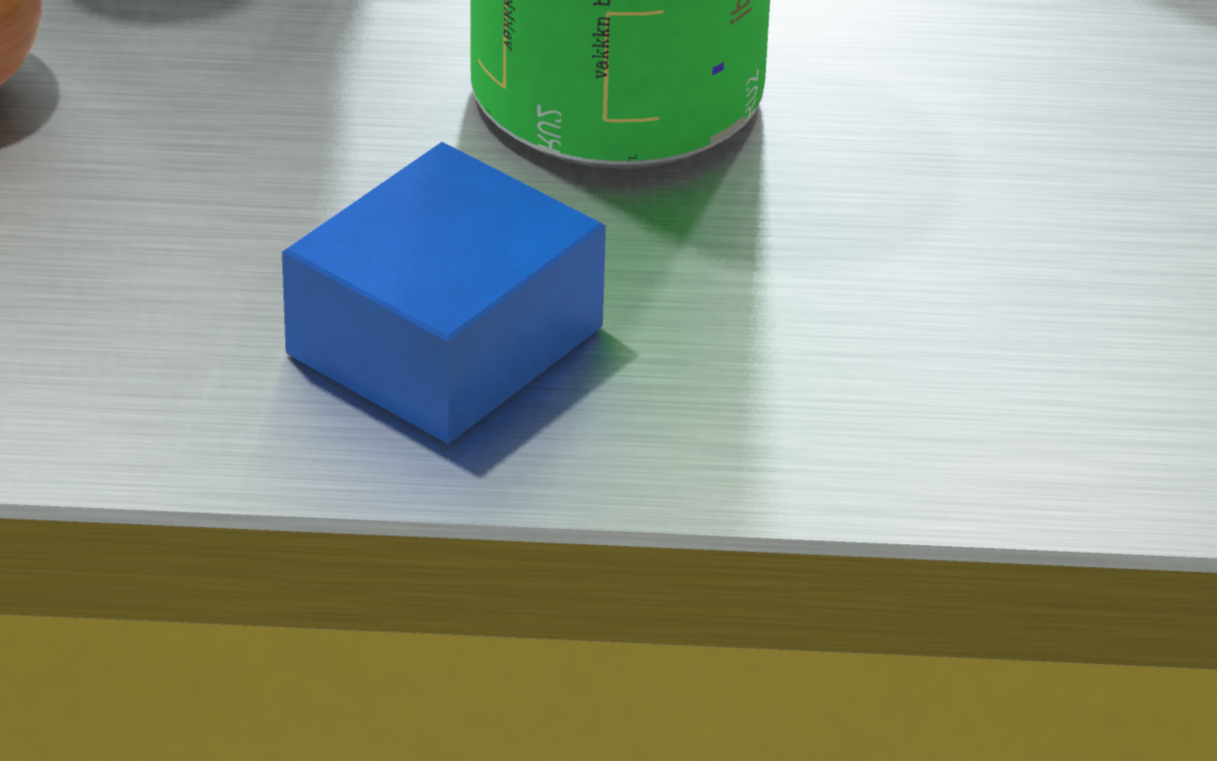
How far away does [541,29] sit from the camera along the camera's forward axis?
2.673ft

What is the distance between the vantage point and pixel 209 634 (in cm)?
192.1

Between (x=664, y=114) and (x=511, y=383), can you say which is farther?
(x=664, y=114)

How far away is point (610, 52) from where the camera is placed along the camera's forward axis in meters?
0.813

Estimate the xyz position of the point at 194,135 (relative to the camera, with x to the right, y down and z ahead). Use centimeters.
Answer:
(-9.1, -5.4, 84.3)

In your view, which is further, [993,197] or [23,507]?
[993,197]

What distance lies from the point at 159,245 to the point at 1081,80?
214 mm

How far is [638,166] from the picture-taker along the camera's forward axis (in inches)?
32.94

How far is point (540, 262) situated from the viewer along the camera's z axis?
766 mm

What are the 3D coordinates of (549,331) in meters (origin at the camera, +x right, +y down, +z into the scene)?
(-0.012, -0.010, 0.777)

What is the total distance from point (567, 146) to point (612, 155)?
10 millimetres

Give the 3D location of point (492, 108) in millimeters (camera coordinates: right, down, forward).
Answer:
(-26, -60, 841)

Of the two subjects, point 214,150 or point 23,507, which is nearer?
point 23,507

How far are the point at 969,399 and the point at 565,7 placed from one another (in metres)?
0.120

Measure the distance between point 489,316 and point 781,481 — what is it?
0.067 meters

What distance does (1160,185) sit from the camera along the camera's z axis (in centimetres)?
83.8

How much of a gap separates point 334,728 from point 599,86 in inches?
42.81

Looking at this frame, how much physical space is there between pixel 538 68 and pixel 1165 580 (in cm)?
17.9

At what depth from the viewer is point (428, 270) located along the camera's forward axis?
76.3 centimetres

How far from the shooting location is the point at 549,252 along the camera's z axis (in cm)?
76.9

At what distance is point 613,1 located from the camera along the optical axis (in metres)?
0.805
